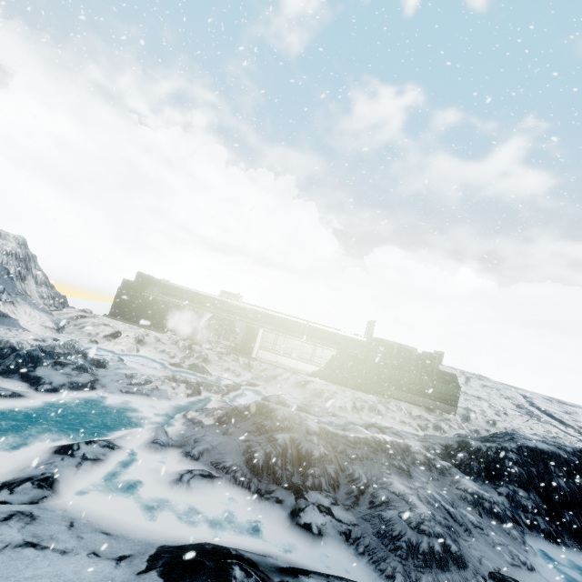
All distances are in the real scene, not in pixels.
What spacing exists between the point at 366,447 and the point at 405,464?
1.56 metres

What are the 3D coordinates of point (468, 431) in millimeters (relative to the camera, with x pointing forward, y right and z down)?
(22156, 13536, 10697)

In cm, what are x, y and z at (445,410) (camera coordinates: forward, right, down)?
(2523, 1337, 1037)

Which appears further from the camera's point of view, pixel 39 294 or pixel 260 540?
pixel 39 294

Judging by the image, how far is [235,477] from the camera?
326 inches

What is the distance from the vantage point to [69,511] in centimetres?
572

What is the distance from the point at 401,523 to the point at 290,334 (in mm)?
19733

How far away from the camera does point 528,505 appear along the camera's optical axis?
36.9 feet

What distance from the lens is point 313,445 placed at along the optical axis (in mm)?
9703

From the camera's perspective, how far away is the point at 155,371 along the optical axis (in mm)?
17078

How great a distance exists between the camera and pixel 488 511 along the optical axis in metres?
10.0

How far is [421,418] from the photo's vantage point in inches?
870

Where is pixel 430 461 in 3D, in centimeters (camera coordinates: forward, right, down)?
(1162, 557, 681)

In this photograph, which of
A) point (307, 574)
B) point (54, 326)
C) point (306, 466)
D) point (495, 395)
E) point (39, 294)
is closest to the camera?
point (307, 574)

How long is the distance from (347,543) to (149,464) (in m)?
5.60

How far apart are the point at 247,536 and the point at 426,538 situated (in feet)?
14.2

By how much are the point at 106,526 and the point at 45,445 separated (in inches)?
145

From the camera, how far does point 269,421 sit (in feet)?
35.3

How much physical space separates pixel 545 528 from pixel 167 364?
1998 cm

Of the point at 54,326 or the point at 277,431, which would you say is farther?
the point at 54,326

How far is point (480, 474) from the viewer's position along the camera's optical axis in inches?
507

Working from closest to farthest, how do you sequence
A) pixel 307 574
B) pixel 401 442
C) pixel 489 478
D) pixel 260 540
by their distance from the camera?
pixel 307 574, pixel 260 540, pixel 401 442, pixel 489 478

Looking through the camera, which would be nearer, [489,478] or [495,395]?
[489,478]
